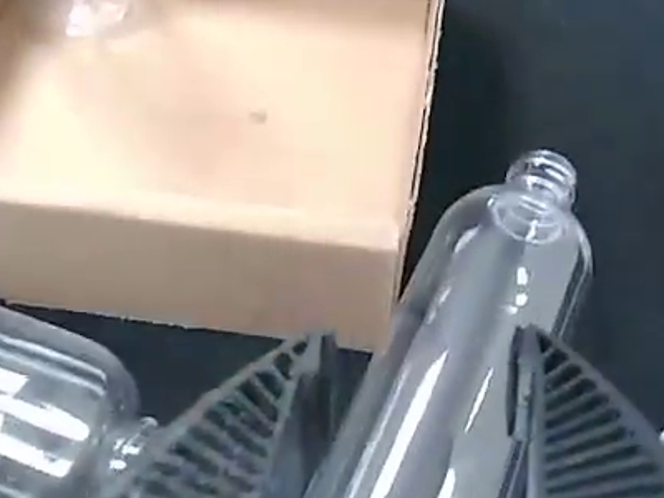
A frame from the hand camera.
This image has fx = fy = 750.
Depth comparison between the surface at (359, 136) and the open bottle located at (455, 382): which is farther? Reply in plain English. I think the surface at (359, 136).
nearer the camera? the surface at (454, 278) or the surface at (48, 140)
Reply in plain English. The surface at (454, 278) is the nearer one.
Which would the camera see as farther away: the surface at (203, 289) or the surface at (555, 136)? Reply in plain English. The surface at (555, 136).
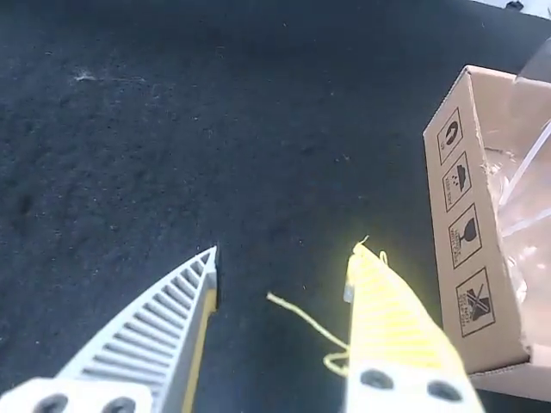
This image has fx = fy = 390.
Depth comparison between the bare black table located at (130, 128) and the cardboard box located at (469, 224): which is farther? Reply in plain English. I think the bare black table.
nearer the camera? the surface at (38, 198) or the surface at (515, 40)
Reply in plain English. The surface at (38, 198) is the nearer one.
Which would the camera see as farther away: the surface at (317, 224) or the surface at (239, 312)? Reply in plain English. The surface at (317, 224).
